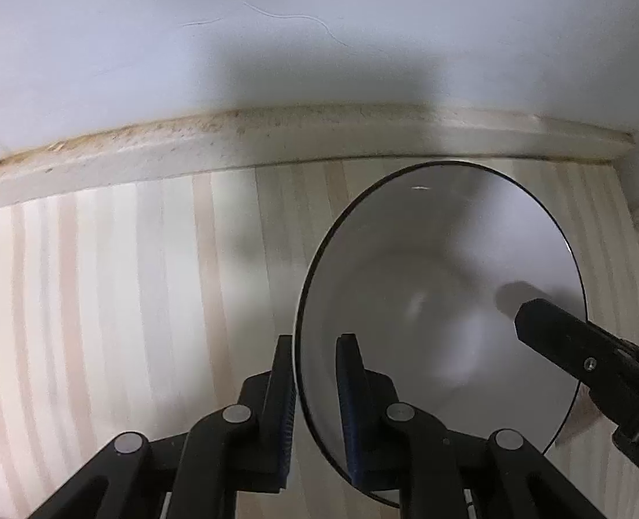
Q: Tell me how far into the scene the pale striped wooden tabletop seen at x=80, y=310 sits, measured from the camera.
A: 17.6 cm
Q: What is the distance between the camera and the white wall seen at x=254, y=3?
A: 12.4 cm
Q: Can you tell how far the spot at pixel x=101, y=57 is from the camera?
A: 12.7 cm
